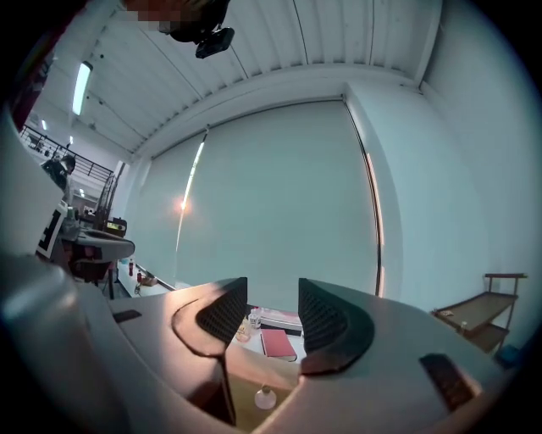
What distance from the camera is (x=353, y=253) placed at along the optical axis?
0.716 meters

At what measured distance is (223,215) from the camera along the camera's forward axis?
1.051 metres

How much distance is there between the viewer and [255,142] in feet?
3.807

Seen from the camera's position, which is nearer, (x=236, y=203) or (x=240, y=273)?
(x=240, y=273)

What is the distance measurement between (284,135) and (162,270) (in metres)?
1.993

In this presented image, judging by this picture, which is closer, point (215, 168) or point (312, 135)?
point (312, 135)

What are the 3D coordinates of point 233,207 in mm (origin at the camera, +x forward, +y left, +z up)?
(1042, 326, 69)

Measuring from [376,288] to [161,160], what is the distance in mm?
3314

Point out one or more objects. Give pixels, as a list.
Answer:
- container (265, 397)
- table (246, 406)

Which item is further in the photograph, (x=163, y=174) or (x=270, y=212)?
(x=163, y=174)

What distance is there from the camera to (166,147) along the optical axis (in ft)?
6.076

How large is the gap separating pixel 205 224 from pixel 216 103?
5.017 ft

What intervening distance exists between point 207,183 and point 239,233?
0.665 metres

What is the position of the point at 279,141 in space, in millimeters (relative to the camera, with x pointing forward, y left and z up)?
(1078, -69, 682)

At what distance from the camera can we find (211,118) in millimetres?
1427

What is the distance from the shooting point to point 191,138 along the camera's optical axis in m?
1.610

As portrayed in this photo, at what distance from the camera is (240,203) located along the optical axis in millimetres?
1030

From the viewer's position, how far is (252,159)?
1108 mm
